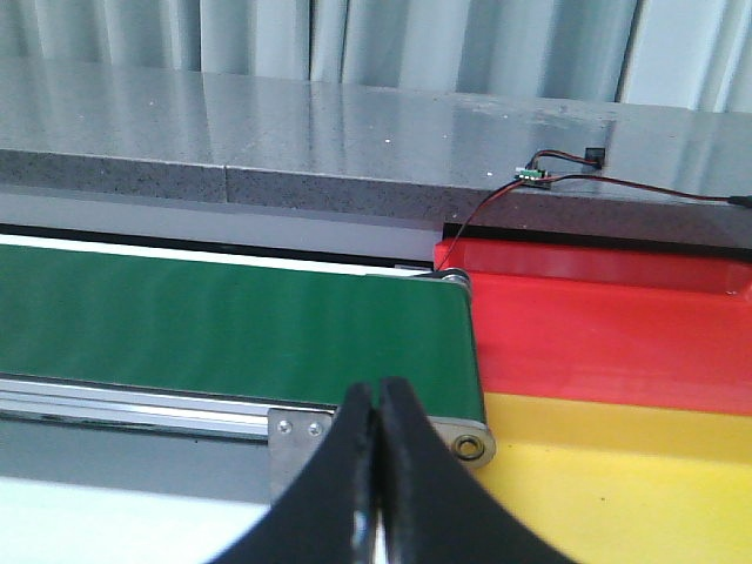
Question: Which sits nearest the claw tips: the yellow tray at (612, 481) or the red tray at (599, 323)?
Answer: the yellow tray

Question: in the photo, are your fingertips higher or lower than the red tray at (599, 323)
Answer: lower

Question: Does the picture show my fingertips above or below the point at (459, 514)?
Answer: above

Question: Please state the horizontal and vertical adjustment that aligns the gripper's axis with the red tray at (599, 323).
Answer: right by 0.196 m and down by 0.156 m

